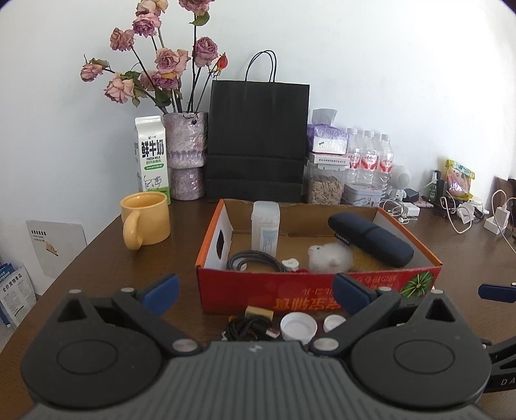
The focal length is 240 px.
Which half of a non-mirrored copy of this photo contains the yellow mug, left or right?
left
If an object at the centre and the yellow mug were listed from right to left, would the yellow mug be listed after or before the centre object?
after
